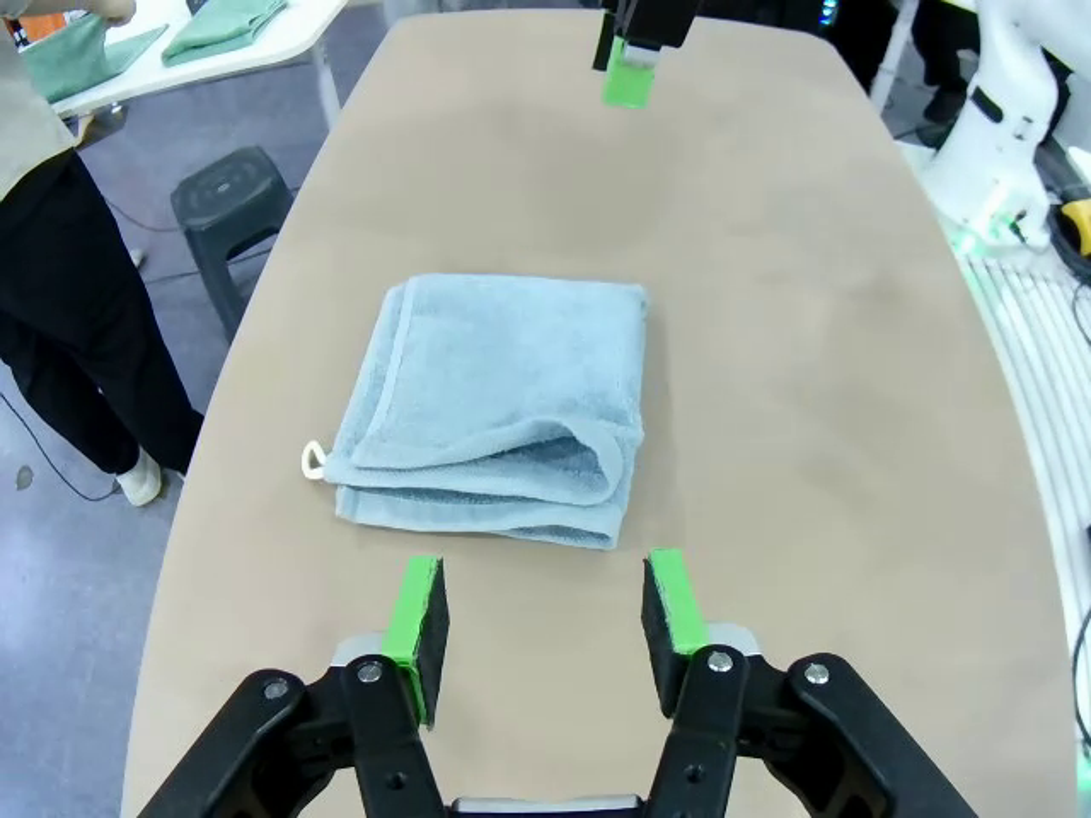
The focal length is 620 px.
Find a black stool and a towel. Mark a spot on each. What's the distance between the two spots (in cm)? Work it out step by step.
Black stool: at (230, 190), depth ≈ 124.5 cm
Towel: at (496, 408), depth ≈ 38.3 cm
Offset across the image ≈ 87.5 cm
Depth offset = 124.5 - 38.3 = 86.2 cm
Straight-line distance = √(offset across the image² + depth offset²) = √(87.5² + 86.2²) = 122.8 cm
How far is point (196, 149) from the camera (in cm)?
211.9
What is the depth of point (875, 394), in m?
0.389
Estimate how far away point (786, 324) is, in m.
0.418
